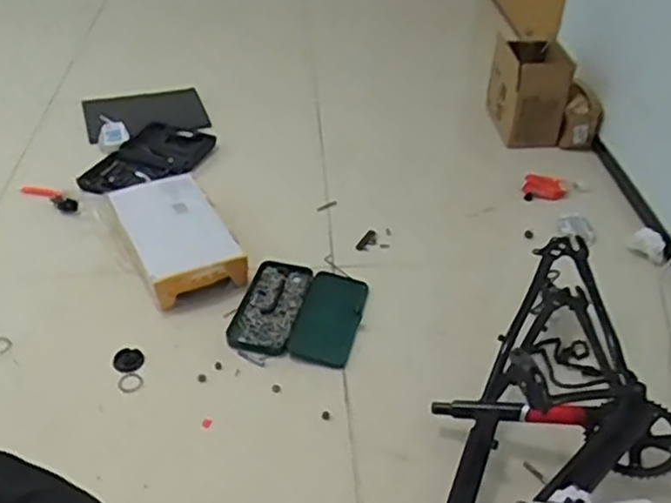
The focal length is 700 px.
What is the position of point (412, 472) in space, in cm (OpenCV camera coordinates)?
(12.7, 36.8, 115.8)

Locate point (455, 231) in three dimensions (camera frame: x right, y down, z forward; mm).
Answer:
(302, -51, 1747)

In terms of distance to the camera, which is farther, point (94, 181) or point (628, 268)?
point (94, 181)

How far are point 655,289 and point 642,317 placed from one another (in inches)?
3.09

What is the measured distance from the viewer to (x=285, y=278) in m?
1.476

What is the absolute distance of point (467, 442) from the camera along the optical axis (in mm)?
1174

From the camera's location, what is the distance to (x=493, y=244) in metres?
1.701

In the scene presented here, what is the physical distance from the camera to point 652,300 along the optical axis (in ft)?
4.835

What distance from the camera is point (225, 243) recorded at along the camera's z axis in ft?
4.940

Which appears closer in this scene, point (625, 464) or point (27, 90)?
point (625, 464)

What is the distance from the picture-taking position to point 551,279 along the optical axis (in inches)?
58.30

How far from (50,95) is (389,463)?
1531mm

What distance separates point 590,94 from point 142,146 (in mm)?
1189

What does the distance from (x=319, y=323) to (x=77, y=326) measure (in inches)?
18.75

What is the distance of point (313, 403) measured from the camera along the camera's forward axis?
1.270 metres

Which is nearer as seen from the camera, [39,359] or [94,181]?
[39,359]

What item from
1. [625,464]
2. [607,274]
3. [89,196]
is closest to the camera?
[625,464]

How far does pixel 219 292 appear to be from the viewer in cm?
144.8

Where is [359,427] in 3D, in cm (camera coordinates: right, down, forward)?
(4.3, 30.8, 122.4)

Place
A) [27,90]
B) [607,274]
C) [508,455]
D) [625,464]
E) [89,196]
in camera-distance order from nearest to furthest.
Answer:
[625,464] < [508,455] < [607,274] < [89,196] < [27,90]

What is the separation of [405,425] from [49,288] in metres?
0.794

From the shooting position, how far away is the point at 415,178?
5.893ft

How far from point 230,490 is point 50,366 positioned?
0.429 metres
